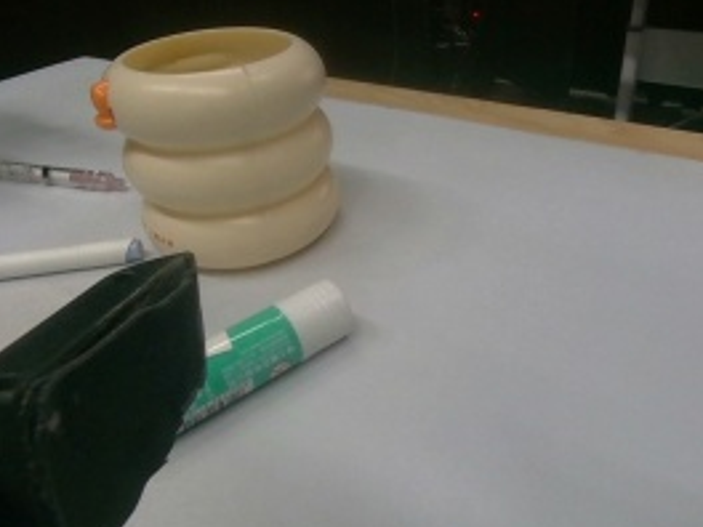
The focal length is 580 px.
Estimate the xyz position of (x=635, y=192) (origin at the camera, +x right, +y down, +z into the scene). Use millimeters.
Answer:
(168, -42, 323)

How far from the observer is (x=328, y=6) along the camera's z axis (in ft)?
5.141

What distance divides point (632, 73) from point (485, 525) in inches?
64.84

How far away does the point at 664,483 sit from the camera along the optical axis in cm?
17.7

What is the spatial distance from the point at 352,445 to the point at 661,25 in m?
1.751

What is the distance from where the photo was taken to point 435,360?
234 millimetres

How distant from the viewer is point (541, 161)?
0.369 metres

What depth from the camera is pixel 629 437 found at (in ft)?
0.628

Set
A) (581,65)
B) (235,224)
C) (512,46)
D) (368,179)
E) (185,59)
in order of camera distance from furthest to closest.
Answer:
(512,46)
(581,65)
(368,179)
(185,59)
(235,224)

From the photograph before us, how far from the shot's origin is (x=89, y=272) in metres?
0.314

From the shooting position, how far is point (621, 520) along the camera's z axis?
0.555 ft

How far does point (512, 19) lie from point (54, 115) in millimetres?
1638

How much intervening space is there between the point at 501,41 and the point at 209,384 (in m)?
1.913

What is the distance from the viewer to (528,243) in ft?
0.961

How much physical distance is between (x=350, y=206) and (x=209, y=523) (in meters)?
0.196

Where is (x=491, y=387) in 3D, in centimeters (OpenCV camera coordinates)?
(5.4, 4.7, 21.9)

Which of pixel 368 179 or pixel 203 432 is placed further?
pixel 368 179

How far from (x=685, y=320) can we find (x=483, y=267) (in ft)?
0.309

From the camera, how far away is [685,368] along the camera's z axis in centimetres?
21.3

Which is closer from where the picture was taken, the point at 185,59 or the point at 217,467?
the point at 217,467

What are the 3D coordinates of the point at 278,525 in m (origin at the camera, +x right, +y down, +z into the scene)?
(-0.022, 0.081, 0.186)

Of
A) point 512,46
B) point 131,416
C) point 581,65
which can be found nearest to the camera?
point 131,416

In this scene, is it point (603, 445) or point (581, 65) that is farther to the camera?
point (581, 65)
